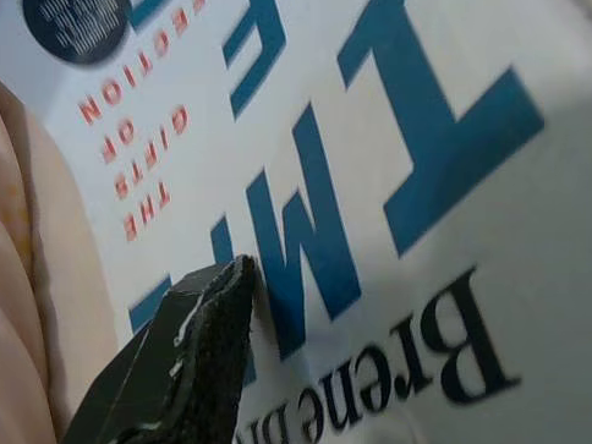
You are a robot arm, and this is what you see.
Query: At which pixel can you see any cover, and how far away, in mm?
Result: <407, 171>, 81 mm
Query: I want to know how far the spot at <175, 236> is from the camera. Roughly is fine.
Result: roughly 134 mm
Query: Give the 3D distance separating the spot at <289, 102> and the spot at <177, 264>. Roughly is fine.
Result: roughly 53 mm
